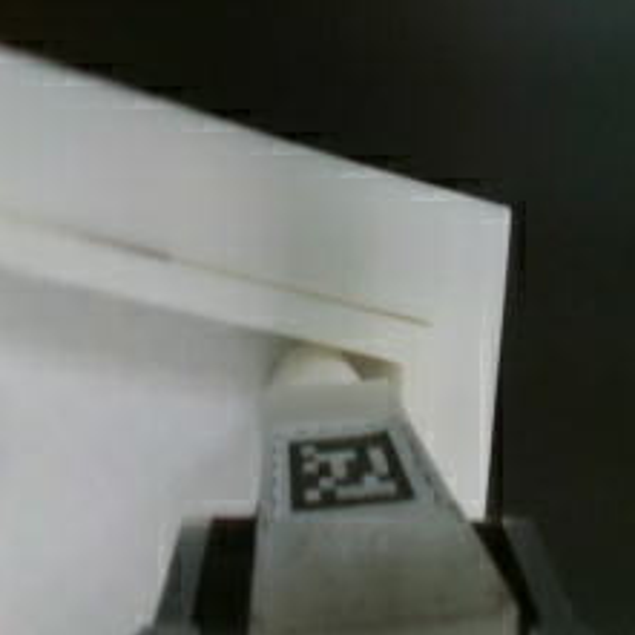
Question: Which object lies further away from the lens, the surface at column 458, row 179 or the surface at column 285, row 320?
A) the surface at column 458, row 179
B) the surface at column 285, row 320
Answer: A

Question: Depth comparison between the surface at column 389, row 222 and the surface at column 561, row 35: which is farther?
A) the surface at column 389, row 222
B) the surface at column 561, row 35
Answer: B

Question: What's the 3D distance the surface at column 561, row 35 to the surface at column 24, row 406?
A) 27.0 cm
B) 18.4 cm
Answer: B

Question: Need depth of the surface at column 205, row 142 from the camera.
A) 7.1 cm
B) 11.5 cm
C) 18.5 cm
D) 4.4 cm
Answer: B

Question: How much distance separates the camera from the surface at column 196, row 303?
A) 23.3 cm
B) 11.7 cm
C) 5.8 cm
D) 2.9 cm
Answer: B

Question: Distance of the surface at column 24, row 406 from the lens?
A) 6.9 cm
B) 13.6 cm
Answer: B

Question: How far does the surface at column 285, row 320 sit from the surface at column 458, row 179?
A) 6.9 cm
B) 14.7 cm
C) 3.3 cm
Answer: A

